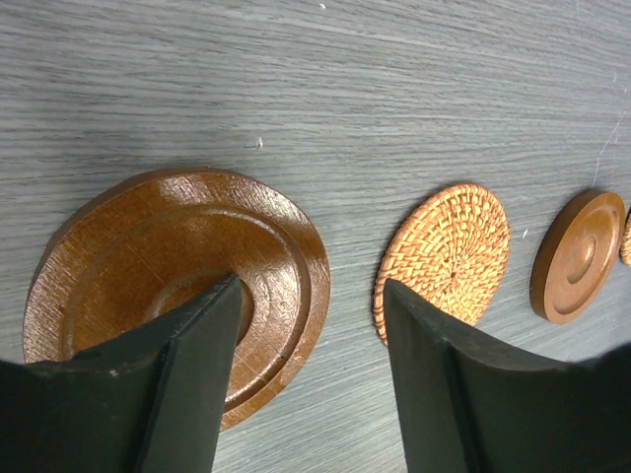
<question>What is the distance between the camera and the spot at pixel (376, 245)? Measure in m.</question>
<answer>0.189 metres.</answer>
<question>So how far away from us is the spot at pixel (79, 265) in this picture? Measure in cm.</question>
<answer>11.1 centimetres.</answer>
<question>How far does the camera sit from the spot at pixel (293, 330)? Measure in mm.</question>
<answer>166 millimetres.</answer>
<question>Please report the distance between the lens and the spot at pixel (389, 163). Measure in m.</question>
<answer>0.177 metres.</answer>
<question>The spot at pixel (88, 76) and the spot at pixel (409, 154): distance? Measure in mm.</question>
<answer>132 millimetres.</answer>
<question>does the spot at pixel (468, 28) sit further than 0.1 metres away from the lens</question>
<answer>Yes.</answer>
